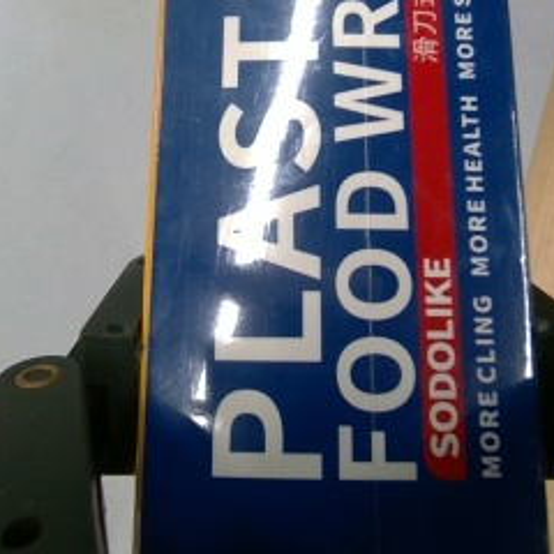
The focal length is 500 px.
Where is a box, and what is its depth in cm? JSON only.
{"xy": [338, 231], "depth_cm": 7.7}
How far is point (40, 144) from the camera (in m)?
0.200
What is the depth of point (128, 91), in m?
0.208
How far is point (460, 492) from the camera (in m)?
0.069
